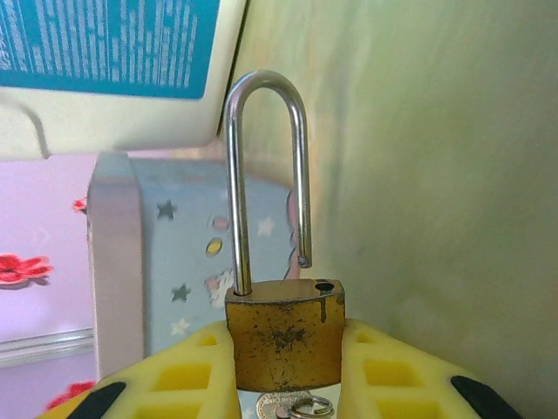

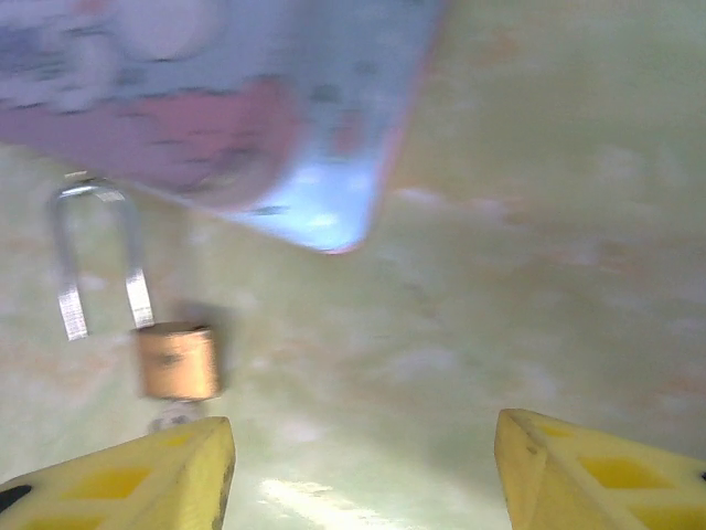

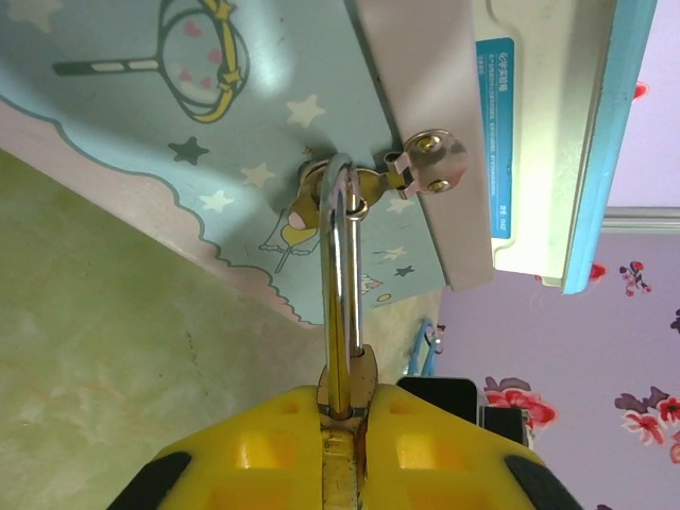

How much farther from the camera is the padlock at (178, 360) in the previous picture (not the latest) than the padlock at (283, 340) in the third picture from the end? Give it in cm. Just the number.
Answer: 7.3
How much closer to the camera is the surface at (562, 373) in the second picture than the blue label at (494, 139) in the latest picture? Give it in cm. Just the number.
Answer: 18.4
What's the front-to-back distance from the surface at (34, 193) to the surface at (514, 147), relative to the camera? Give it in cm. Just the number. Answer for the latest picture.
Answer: 18.9
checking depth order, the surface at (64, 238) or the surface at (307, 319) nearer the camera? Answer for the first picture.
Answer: surface at (307, 319)
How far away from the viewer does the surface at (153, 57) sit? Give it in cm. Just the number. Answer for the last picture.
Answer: 6.3
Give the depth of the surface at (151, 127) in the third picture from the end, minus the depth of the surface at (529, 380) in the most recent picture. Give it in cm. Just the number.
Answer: -49.0
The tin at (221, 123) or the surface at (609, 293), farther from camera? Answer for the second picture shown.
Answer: surface at (609, 293)
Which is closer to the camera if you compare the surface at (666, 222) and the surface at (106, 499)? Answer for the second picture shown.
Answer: surface at (106, 499)
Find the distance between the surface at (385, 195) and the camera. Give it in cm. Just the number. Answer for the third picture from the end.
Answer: 9.3
